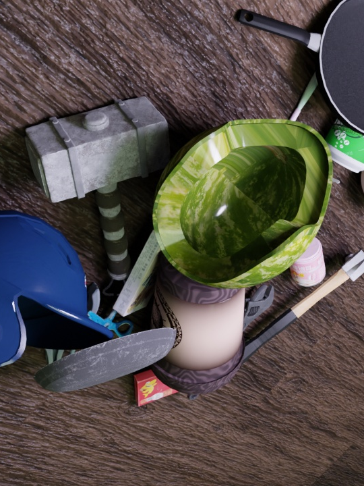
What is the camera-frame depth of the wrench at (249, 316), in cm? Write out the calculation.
Edge pixels: (264, 284), (193, 399)
Real size across the line of sight ≈ 26.0 cm
Size in the image = √((264 − 193)² + (399 − 284)²) = 135 px
Focal length ≈ 620 px
Distance = focal length × real size / size in the image = 620 × 26.0 / 135 = 119.4 cm
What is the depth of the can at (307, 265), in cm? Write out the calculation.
Edge pixels: (314, 238), (314, 286)
Real size across the line of sight ≈ 9.0 cm
Size in the image = 286 − 238 = 48 px
Distance = focal length × real size / size in the image = 620 × 9.0 / 48 = 116.2 cm
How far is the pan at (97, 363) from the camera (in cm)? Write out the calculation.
Edge pixels: (39, 384), (175, 338)
Real size across the line of sight ≈ 22.2 cm
Size in the image = √((175 − 39)² + (384 − 338)²) = 144 px
Distance = focal length × real size / size in the image = 620 × 22.2 / 144 = 95.6 cm
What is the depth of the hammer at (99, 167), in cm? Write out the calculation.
Edge pixels: (113, 103), (111, 286)
Real size across the line of sight ≈ 26.6 cm
Size in the image = √((113 − 111)² + (286 − 103)²) = 183 px
Distance = focal length × real size / size in the image = 620 × 26.6 / 183 = 90.1 cm
